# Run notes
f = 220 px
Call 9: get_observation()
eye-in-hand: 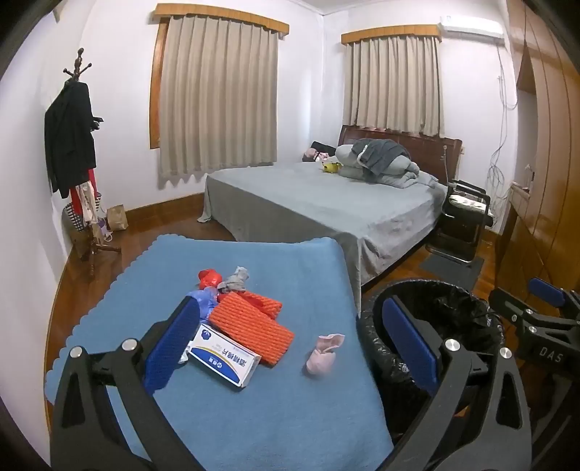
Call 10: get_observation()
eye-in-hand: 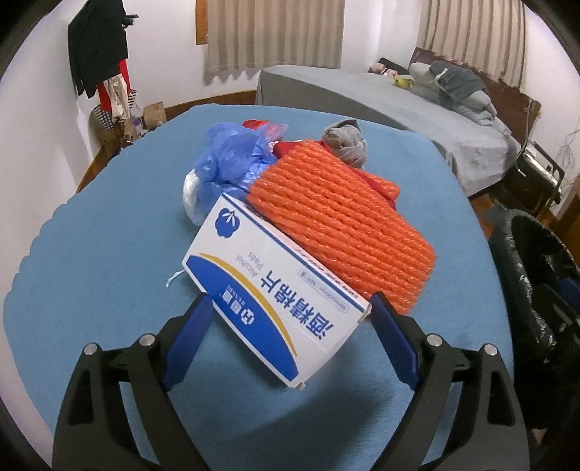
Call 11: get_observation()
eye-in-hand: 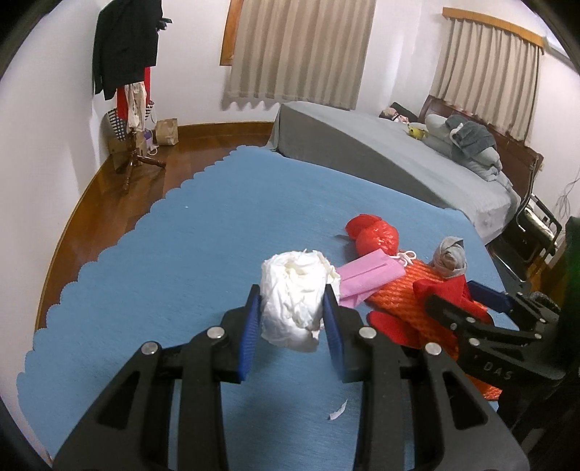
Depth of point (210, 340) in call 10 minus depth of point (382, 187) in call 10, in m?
-0.05
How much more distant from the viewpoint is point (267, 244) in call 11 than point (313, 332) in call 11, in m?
0.16
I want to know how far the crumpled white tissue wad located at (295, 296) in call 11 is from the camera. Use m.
0.10
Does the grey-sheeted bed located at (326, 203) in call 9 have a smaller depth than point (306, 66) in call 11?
Yes.
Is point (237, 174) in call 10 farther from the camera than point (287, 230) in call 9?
No.
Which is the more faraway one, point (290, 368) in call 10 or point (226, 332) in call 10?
point (226, 332) in call 10
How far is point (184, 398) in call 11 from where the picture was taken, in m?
0.04
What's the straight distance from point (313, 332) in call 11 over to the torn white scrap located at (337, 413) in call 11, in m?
0.09
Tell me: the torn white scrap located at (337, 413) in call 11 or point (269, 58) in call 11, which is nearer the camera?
torn white scrap located at (337, 413) in call 11
